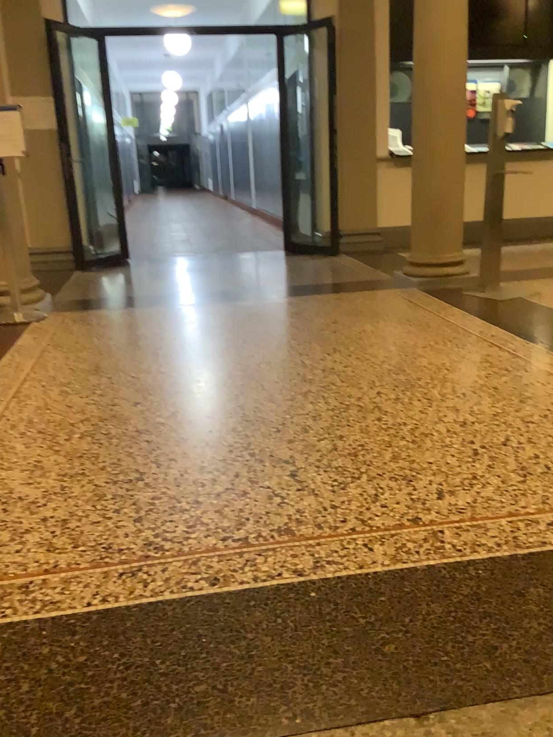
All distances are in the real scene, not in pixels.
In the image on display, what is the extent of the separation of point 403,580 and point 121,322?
3.32 metres

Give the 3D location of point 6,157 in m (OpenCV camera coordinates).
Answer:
(-1.73, -1.35, 4.58)

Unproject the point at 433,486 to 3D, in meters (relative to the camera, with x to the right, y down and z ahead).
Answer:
(0.47, 0.35, 2.13)

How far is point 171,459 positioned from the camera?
2.43 metres

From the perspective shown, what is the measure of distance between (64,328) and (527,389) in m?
2.87

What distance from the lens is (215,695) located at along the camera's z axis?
1.33 meters

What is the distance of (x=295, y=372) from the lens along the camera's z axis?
11.1 ft

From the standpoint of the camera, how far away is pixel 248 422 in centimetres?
275

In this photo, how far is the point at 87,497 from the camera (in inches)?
85.7

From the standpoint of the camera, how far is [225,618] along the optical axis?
155 cm

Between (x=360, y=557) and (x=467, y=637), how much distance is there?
1.27 ft

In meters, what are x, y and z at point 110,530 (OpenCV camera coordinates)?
(-0.45, 0.44, 1.97)

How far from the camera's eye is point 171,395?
3.12m

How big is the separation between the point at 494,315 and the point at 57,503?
3179 mm

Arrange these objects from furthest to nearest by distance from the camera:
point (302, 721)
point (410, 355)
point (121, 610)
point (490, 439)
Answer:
point (410, 355)
point (490, 439)
point (121, 610)
point (302, 721)

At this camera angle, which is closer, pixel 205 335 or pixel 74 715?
pixel 74 715

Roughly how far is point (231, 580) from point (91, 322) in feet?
10.7

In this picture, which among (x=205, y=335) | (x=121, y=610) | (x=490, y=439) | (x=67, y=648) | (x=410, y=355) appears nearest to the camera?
(x=67, y=648)

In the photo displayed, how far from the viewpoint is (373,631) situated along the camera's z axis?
149 cm

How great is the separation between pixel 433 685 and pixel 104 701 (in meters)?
0.61

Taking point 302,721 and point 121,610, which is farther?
point 121,610

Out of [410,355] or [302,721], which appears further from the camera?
[410,355]

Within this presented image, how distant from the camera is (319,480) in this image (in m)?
2.22
